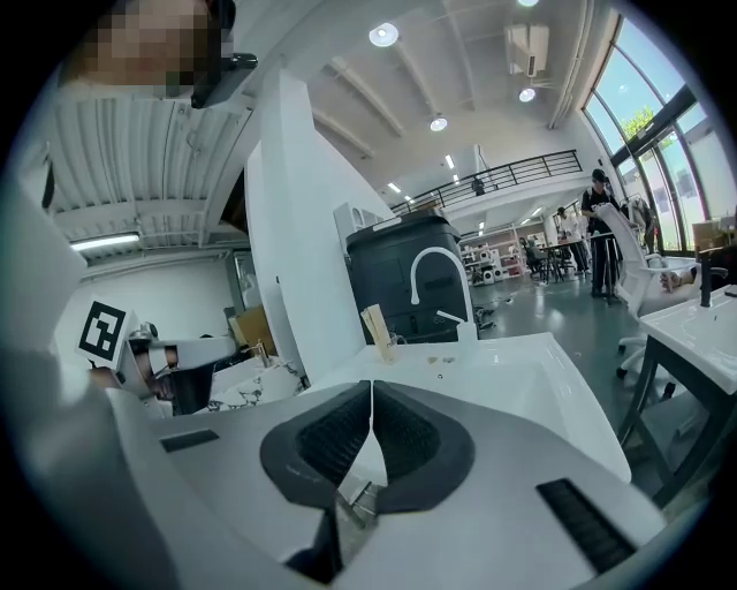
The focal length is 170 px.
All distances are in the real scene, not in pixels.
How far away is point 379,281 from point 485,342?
505 millimetres

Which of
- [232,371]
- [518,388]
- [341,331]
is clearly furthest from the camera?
[232,371]

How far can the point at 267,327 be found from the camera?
4.761 ft

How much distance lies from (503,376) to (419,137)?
654.7 centimetres

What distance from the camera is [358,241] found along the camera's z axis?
778 mm

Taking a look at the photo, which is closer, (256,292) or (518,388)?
(518,388)

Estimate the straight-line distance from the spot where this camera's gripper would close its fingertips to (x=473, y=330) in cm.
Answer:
45.4

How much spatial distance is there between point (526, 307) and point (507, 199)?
3.56 m

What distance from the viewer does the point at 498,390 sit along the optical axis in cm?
30.4

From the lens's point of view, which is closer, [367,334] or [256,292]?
[367,334]

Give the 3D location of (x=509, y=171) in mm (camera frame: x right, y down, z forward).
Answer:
(3819, -3503, 3458)

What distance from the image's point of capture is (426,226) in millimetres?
709

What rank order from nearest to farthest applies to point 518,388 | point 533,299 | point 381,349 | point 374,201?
1. point 518,388
2. point 381,349
3. point 533,299
4. point 374,201

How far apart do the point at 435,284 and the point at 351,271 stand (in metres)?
0.42

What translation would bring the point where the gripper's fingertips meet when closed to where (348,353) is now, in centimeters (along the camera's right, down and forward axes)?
(-9.9, 19.5, 63.0)

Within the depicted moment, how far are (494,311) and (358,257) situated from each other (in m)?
2.31

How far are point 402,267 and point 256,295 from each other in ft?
6.90

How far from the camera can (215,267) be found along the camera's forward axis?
3.00m

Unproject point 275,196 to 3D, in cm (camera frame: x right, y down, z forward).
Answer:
(-42.3, -43.7, 64.0)

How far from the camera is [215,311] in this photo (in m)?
2.91

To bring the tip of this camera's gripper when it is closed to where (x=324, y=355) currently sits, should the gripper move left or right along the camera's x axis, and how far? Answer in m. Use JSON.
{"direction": "left", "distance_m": 0.184}

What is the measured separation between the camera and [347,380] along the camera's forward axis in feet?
1.76

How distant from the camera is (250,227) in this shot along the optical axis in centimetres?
129.8

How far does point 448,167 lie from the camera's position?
439.6cm

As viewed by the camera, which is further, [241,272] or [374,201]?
[374,201]

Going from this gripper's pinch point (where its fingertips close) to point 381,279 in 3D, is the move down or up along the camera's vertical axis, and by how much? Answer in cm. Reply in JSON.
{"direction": "up", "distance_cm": 13.2}

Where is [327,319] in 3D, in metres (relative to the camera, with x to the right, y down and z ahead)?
(-0.180, 0.093, 0.678)
